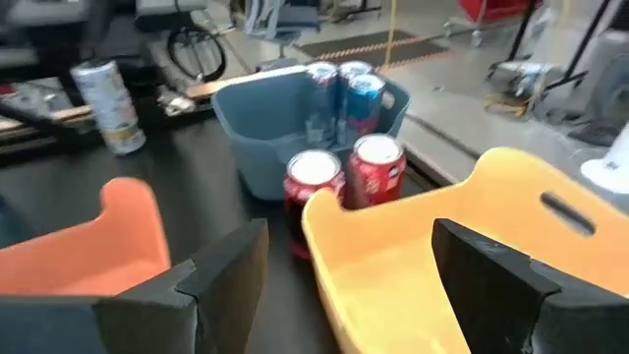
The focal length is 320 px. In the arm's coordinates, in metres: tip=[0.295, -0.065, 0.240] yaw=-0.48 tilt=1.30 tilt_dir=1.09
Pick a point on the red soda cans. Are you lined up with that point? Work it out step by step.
Red soda cans: pixel (339, 192)
Going straight down, the gripper lands: below the image
Gap right in the image ≈ 0.010 m
Gap up in the image ≈ 0.183 m
Image right, in the arm's axes = (cos(yaw), sin(yaw)) = (cos(-0.48), sin(-0.48)) = (0.887, -0.462)
Image up, in the arm's axes = (-sin(yaw), cos(yaw)) = (0.462, 0.887)
Move = gap right × image right + gap up × image up = 0.010 × (0.887, -0.462) + 0.183 × (0.462, 0.887) = (0.093, 0.158) m
Goal = tip + move = (0.295, -0.065) + (0.093, 0.158) = (0.388, 0.093) m
Distance to move = √(0.093² + 0.158²) = 0.183 m
Lined up (within 0.02 m)? 0.183 ≥ 0.02, so no
